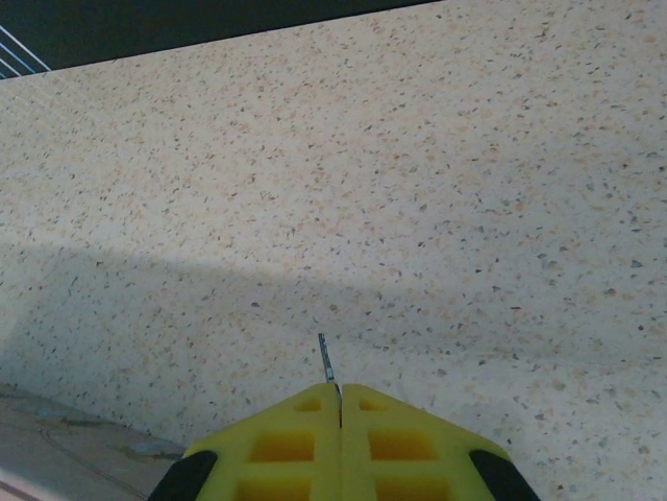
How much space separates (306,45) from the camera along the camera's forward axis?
252 mm

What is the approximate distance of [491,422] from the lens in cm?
14.8

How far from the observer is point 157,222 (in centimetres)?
23.6

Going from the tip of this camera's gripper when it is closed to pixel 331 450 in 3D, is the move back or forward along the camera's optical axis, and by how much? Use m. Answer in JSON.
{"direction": "back", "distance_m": 0.029}

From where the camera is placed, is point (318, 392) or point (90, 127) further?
point (90, 127)

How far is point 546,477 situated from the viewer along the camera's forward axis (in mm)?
137

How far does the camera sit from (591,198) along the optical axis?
16.6 centimetres

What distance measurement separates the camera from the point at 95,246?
244 millimetres

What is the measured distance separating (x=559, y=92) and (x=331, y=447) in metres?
0.19

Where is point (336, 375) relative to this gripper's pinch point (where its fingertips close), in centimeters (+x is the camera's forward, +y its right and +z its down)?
(7.9, -0.1, 1.6)

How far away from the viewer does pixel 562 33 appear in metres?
0.20

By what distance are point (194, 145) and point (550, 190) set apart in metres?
0.20

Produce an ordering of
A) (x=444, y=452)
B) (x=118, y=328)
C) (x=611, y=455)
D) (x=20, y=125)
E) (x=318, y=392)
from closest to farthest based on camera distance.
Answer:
(x=444, y=452) < (x=318, y=392) < (x=611, y=455) < (x=118, y=328) < (x=20, y=125)

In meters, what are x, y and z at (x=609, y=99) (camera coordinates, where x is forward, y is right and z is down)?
(0.179, 0.121, -0.069)

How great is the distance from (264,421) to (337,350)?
103 millimetres

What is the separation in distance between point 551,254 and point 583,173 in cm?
3.9

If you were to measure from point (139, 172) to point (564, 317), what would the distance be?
247 mm

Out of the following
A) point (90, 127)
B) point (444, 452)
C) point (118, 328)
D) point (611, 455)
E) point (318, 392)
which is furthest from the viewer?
point (90, 127)

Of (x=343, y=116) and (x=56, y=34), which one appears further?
(x=56, y=34)

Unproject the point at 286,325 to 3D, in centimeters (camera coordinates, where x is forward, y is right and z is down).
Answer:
(18.7, -2.2, 3.2)

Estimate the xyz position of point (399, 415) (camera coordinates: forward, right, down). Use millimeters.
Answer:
(75, 12, 30)

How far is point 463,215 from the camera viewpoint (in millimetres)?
180

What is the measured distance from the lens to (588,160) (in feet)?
0.56

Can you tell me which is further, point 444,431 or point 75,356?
point 75,356

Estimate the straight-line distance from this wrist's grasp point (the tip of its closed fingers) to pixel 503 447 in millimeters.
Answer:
85

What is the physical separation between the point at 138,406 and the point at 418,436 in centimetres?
17.1

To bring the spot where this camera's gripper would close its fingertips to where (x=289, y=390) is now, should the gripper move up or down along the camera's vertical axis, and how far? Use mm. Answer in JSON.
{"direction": "down", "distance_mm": 24}
